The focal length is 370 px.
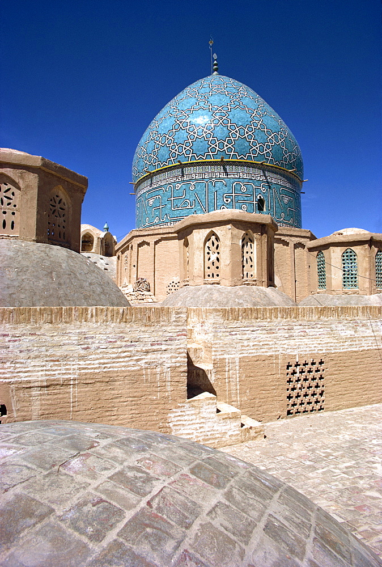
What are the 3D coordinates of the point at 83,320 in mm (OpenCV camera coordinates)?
(-1312, 451, 4555)

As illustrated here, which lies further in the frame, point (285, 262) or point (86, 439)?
point (285, 262)

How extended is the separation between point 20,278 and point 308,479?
4510 mm

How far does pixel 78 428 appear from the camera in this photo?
90.6 inches

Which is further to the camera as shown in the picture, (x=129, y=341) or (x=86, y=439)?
(x=129, y=341)

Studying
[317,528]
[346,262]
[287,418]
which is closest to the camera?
[317,528]

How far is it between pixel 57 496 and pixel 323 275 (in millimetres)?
13106

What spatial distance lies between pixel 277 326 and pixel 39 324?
12.4ft

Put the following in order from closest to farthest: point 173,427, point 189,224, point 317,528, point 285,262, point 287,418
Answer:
point 317,528, point 173,427, point 287,418, point 189,224, point 285,262

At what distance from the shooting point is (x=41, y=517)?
144 cm

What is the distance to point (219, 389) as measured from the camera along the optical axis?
5.73m

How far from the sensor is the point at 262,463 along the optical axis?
468 cm

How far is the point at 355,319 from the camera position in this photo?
724cm

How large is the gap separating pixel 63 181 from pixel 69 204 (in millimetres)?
421

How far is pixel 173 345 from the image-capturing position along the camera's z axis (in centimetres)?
500

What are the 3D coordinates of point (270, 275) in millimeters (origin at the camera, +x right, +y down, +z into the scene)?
(2074, -199, 9758)

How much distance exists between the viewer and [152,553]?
1.36 m

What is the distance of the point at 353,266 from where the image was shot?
12.5 m

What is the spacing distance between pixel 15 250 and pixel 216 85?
16.8 m

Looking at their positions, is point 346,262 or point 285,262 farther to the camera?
point 285,262

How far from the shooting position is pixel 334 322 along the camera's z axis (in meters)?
6.98

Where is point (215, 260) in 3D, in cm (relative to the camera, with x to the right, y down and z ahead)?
(59, -56, 918)

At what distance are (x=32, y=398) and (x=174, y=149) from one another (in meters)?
15.2
